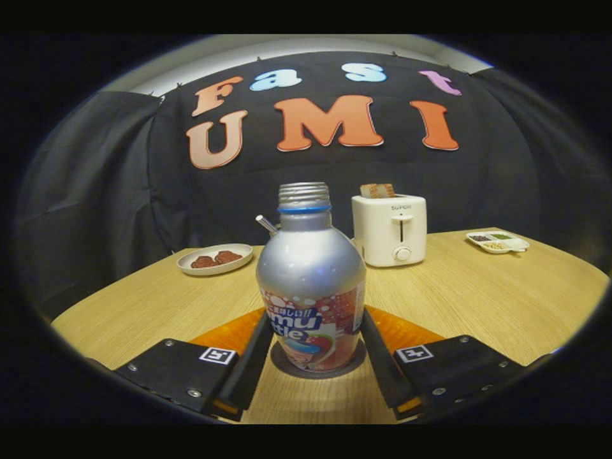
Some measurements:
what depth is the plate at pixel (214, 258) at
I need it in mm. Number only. 524
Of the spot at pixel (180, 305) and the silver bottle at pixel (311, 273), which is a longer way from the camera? spot at pixel (180, 305)
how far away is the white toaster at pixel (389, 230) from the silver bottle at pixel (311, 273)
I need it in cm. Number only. 31.3
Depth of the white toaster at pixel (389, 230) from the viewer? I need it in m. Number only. 0.372
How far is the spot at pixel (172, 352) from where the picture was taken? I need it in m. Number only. 0.065
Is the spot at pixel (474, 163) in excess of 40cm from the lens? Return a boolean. True
